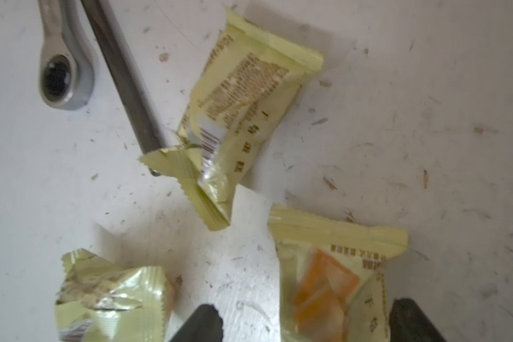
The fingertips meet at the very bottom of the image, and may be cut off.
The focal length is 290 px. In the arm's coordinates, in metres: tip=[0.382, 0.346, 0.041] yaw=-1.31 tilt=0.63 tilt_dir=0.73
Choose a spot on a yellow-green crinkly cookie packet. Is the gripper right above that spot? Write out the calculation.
Yellow-green crinkly cookie packet: pixel (332, 306)
Going straight down, the gripper lands at: (303, 317)
Gap right in the picture ≈ 0.010 m
Gap up in the picture ≈ 0.003 m
Picture right, in the arm's axes = (cos(yaw), sin(yaw)) = (cos(-1.31), sin(-1.31)) = (0.258, -0.966)
Picture up, in the arm's axes = (-sin(yaw), cos(yaw)) = (0.966, 0.258)
Move = gap right × picture right + gap up × picture up = 0.010 × (0.258, -0.966) + 0.003 × (0.966, 0.258) = (0.005, -0.009) m
Goal = tip + move = (0.382, 0.346) + (0.005, -0.009) = (0.387, 0.337) m
Length of the move = √(0.005² + (-0.009)²) = 0.010 m
Lined up (within 0.02 m)? 0.010 < 0.02, so yes
